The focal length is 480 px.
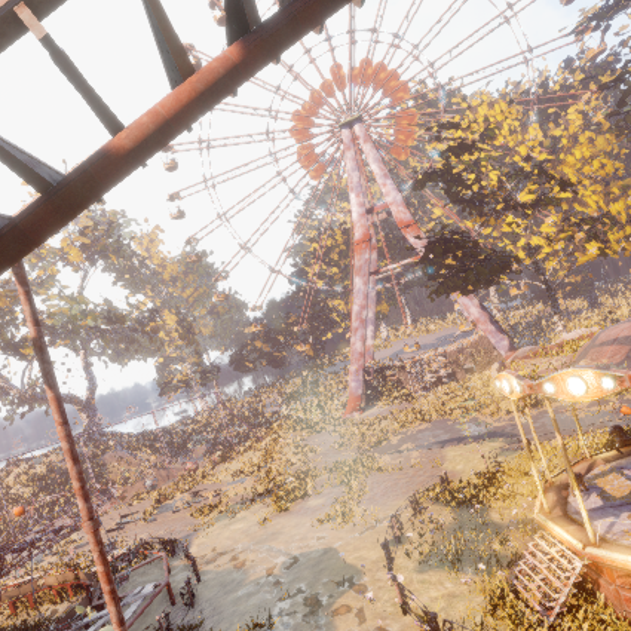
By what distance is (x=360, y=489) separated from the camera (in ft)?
69.7

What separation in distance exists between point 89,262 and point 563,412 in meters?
49.0

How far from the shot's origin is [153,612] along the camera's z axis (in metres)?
16.0

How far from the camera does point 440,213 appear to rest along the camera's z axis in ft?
245

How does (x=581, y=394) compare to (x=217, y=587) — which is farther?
(x=217, y=587)

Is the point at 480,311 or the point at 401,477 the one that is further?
the point at 480,311

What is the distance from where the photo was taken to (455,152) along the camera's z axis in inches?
1253

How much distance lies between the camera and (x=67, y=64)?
404 cm

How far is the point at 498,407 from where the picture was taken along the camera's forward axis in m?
31.6

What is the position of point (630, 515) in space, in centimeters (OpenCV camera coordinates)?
(649, 420, 1011)

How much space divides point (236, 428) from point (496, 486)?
44316mm

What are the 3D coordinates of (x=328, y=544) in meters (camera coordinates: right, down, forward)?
(0.45, 8.46, 17.14)

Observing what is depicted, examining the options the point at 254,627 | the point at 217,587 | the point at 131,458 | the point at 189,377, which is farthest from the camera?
the point at 189,377

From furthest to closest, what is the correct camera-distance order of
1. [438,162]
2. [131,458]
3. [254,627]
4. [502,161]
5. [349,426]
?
[502,161], [131,458], [349,426], [438,162], [254,627]

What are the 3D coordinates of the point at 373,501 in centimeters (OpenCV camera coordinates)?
(245, 807, 2034)

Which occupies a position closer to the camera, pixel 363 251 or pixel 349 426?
pixel 349 426

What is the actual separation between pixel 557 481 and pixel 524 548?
220cm

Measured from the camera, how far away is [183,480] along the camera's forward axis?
36.0m

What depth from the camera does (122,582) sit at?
15007 millimetres

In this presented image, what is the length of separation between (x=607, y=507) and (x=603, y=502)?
320 millimetres

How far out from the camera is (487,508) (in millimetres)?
16357

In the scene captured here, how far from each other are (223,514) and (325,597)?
39.9 feet

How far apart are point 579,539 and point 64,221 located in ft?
38.2
